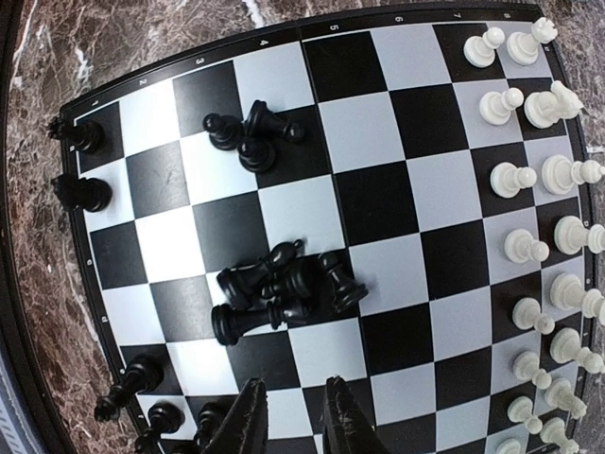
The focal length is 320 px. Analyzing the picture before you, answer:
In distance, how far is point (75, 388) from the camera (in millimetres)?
178

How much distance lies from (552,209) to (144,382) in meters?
0.221

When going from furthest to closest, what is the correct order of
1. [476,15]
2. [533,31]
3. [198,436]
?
[198,436]
[476,15]
[533,31]

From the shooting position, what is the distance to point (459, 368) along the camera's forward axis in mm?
135

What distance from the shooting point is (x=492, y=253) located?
12.9cm

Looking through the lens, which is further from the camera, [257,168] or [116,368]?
[116,368]

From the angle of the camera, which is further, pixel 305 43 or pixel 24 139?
pixel 24 139

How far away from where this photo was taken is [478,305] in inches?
5.18

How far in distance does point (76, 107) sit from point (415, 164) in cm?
17.9

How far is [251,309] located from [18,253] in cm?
18.4

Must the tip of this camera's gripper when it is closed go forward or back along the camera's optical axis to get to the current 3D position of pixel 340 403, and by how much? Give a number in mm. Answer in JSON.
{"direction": "back", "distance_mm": 17}

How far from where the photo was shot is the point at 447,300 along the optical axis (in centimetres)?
13.3

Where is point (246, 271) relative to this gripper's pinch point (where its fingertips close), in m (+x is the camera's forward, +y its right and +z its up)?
(0.034, -0.019, 0.034)

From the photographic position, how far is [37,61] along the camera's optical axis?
0.535 feet

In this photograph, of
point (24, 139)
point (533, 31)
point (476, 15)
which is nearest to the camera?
point (533, 31)

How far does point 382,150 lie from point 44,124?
0.209 meters

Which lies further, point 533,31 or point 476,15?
point 476,15

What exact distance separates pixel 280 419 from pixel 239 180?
0.119 meters

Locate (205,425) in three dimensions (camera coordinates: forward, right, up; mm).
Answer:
(140, -45, -100)

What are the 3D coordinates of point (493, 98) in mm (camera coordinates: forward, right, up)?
(117, 88, 57)

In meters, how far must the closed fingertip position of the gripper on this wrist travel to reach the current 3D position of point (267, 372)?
0.054

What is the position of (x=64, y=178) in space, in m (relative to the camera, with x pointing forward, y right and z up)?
(0.120, -0.103, 0.022)

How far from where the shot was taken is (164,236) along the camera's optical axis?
0.470ft

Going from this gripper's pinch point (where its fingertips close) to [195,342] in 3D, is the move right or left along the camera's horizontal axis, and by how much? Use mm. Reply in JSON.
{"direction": "left", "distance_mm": 48}

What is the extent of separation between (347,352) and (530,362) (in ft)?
0.318

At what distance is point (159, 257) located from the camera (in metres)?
0.144

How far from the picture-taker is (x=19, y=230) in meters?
0.173
